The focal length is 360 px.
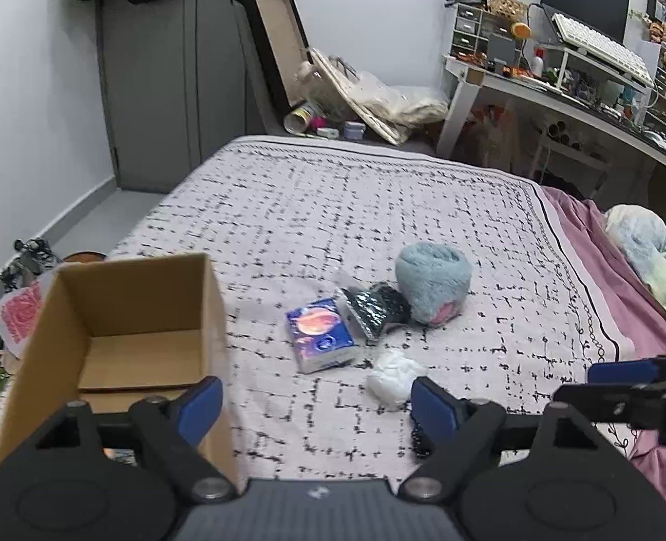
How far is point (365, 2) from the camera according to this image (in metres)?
0.955

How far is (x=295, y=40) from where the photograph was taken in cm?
99.4

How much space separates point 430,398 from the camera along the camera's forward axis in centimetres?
11.9

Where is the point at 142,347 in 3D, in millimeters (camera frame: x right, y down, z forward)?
(-188, 74, 319)

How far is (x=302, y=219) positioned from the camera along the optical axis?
0.517 metres

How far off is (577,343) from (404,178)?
43.0 cm

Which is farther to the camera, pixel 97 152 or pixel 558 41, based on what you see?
pixel 97 152

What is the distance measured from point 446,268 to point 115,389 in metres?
0.335

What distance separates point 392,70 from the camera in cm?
108.4

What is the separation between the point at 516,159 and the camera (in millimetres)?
1011

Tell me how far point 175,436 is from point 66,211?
160.5cm

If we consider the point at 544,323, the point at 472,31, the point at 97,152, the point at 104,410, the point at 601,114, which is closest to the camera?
the point at 104,410

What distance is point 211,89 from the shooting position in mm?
1220

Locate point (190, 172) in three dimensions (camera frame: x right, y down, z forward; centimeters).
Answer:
(-61.5, -43.5, 146.0)

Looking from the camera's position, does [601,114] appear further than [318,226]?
Yes

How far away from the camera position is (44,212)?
1.096m

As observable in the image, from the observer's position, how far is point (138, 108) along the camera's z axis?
4.262 feet

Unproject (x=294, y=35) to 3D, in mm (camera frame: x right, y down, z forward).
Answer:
(-115, -758, 989)

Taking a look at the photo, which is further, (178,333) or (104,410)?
(178,333)

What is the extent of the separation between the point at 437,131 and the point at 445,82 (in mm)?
258

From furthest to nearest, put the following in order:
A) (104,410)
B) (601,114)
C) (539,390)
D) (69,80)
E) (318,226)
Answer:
(69,80) > (601,114) > (318,226) > (539,390) > (104,410)

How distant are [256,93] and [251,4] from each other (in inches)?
10.12

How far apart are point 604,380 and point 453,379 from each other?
0.144m
